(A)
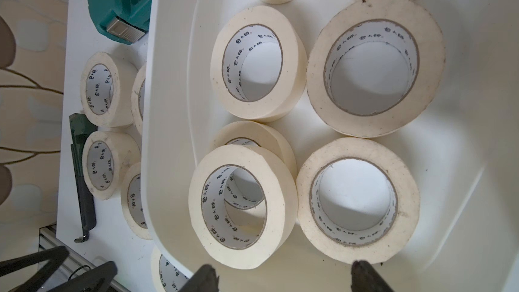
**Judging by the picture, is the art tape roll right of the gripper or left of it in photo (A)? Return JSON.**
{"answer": "right"}

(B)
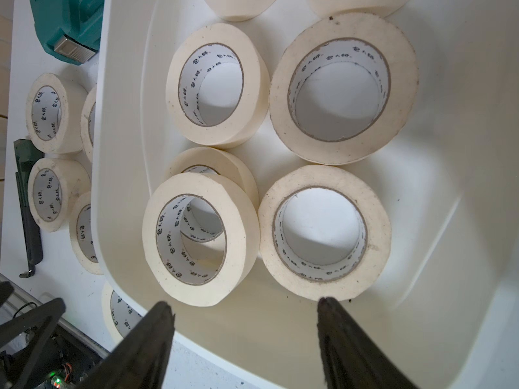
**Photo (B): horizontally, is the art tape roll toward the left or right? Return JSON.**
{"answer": "right"}

